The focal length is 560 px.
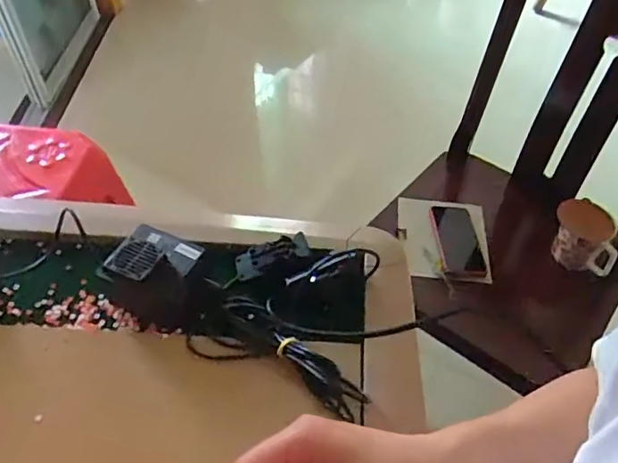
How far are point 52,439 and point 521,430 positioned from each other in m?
0.36

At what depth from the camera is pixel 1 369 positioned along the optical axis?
1.635ft

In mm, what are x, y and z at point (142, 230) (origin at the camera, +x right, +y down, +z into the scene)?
(-162, -1, 552)

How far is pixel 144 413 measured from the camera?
455 millimetres

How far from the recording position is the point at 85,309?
1.798 ft

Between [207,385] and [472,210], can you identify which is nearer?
[207,385]

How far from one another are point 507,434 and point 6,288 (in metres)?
0.47

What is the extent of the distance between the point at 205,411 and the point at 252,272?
0.15 meters

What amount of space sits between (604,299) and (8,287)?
916mm

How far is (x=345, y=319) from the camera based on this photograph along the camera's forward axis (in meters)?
0.54

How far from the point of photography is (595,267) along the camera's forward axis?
96.8 cm

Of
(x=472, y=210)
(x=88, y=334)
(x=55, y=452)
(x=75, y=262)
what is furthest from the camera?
(x=472, y=210)

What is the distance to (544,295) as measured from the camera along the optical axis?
95.9 centimetres

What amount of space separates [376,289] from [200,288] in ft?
0.58

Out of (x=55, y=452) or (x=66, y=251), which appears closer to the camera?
(x=55, y=452)

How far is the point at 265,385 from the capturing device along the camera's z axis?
471mm

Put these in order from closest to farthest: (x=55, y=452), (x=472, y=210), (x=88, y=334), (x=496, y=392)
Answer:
(x=55, y=452), (x=88, y=334), (x=496, y=392), (x=472, y=210)

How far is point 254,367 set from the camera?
0.49m

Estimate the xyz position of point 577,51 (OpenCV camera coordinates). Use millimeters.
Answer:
(480, -323, 979)

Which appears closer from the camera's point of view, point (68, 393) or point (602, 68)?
point (68, 393)

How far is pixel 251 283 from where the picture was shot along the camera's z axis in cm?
54.2

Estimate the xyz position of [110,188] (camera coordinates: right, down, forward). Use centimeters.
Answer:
(-33.2, -7.2, 95.2)

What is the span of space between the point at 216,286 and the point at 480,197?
0.82 m
